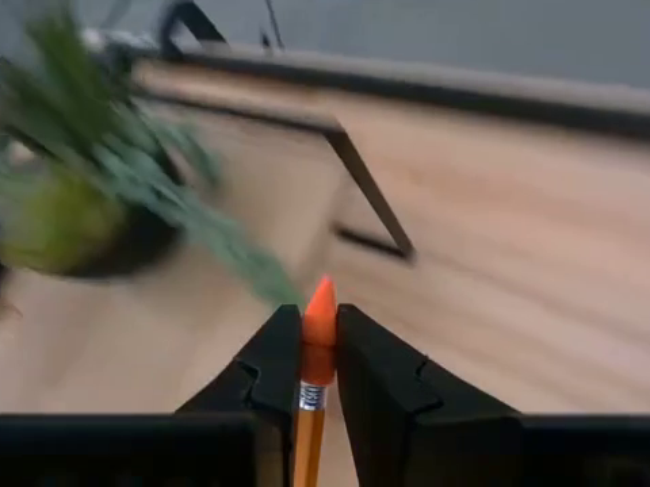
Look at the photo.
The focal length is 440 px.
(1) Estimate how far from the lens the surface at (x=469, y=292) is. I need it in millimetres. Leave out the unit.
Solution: 338
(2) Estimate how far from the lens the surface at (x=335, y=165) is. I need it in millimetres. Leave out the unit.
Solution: 244
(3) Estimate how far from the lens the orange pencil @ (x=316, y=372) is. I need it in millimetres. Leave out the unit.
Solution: 98
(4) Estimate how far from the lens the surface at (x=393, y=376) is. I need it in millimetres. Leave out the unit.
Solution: 71
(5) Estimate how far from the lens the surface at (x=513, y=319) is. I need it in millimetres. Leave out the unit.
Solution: 320
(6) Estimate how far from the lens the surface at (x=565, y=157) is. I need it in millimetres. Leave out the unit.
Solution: 351
